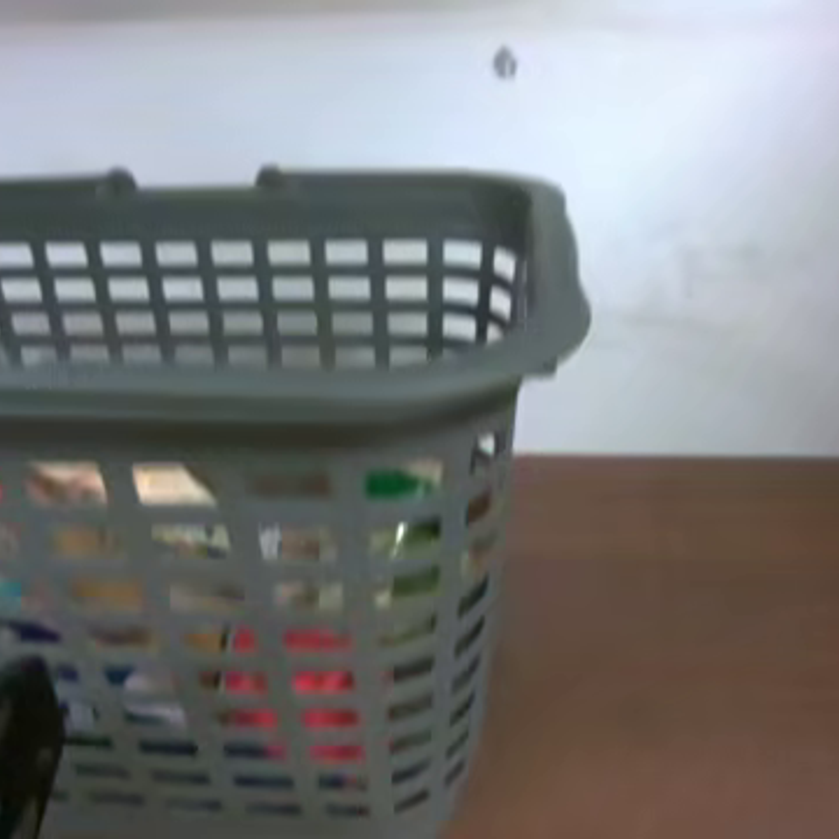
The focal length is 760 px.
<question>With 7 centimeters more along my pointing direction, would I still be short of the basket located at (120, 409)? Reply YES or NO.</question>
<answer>YES</answer>
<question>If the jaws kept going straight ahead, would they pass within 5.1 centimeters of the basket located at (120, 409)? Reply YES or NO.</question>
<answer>NO</answer>
